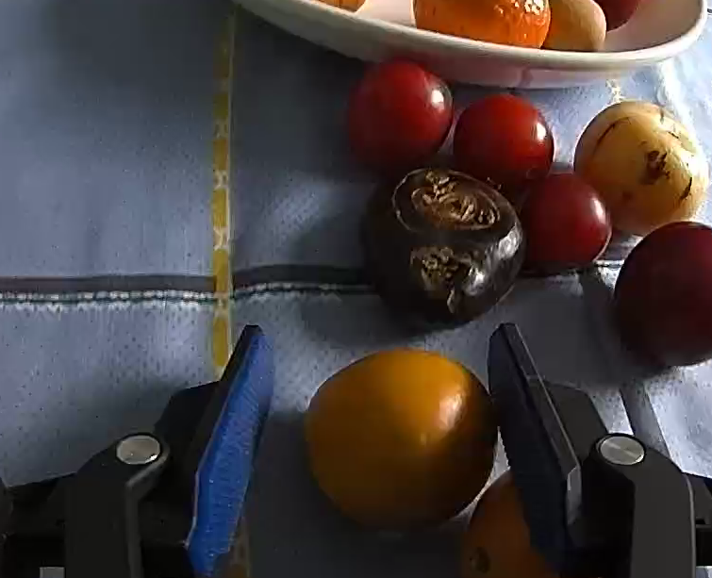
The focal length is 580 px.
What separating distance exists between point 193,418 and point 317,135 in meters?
0.11

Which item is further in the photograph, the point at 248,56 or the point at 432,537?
the point at 248,56

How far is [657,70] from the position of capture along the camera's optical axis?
8.99 inches

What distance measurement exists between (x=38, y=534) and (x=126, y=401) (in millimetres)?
61

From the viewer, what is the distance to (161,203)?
16.0cm

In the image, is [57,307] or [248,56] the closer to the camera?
[57,307]

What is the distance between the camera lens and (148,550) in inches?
2.73

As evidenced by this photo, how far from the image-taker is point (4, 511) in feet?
0.23

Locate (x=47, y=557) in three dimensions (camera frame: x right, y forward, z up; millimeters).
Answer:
(-45, 71, -42)

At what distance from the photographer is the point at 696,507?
0.07 metres

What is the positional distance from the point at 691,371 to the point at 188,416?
0.14m

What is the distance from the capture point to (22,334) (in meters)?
0.13

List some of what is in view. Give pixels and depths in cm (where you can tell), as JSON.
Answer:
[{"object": "smooth yellow-orange fruit", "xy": [401, 438], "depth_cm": 10.1}, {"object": "white oval dish", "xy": [663, 42]}, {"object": "large pale speckled fruit", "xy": [641, 167], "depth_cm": 14.6}, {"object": "red plum", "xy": [684, 292], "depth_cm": 13.2}, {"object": "orange", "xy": [512, 570], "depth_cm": 9.5}, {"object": "dark brown wrinkled fruit", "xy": [441, 245], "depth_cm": 13.8}]

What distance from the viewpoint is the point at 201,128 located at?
6.94 inches

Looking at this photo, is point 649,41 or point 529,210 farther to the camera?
point 649,41

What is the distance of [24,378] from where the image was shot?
127 millimetres

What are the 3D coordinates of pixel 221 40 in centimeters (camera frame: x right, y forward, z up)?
(-5.2, 20.0, 9.2)
